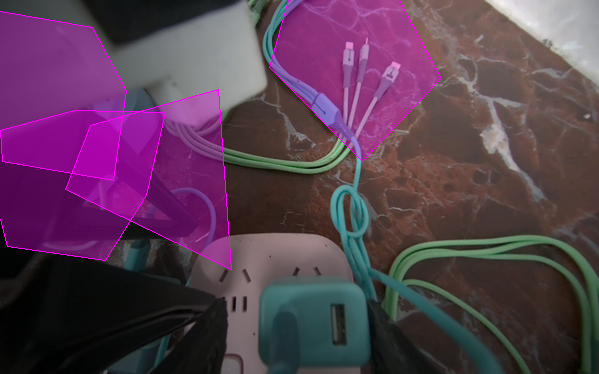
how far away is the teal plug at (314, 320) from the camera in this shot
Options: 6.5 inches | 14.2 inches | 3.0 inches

3.0 inches

